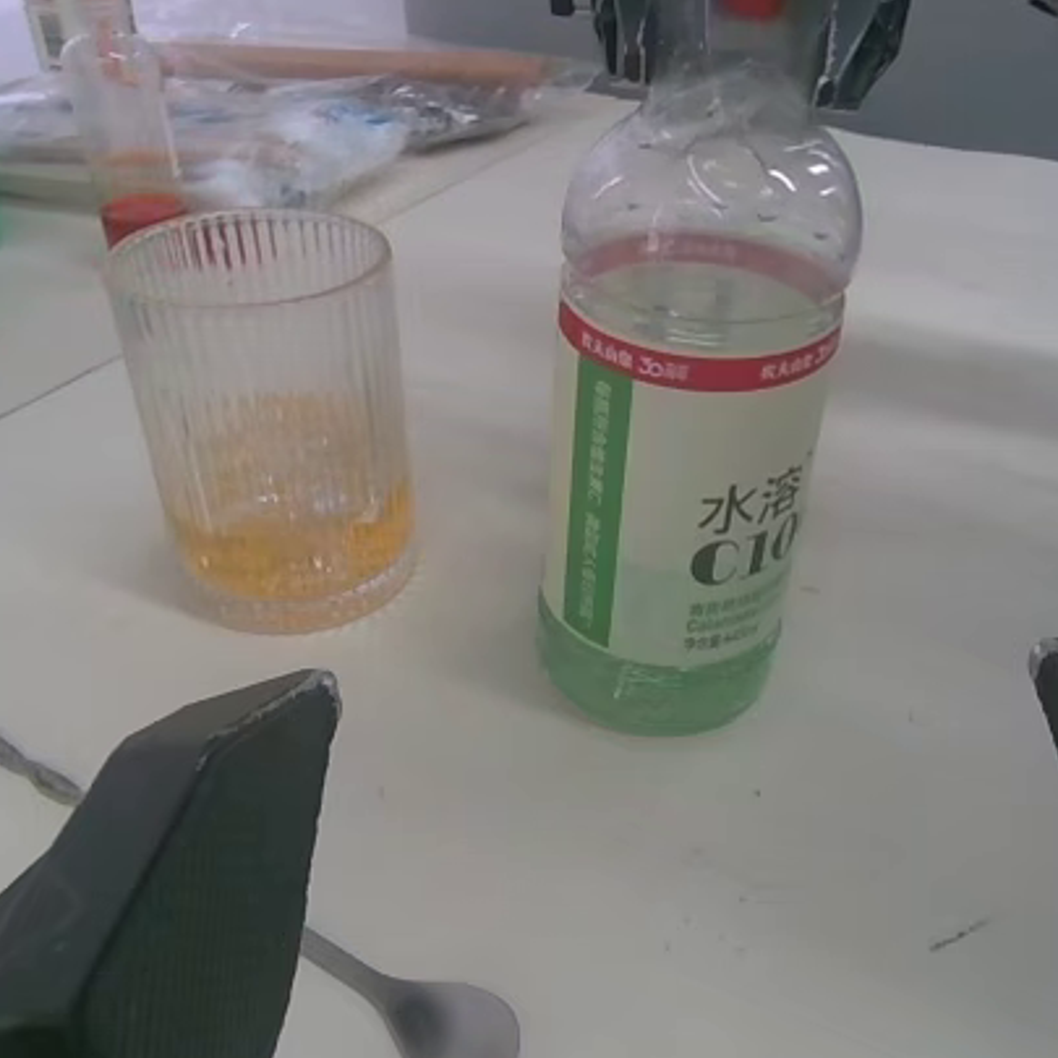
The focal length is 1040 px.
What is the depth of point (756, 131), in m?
0.182
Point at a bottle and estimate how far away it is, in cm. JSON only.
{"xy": [711, 215], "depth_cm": 18.4}
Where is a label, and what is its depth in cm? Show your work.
Location: (683, 453)
Endpoints: (555, 478), (802, 505)
Size in pixels = sqrt((802 - 555)**2 + (505 - 478)**2) = 248 px
Actual size ~ 5.3 cm
Distance = focal length * actual size / size in pixels = 1040 * 5.3 / 248 = 22.2 cm
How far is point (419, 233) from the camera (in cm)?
52.3
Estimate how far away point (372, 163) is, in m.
0.542
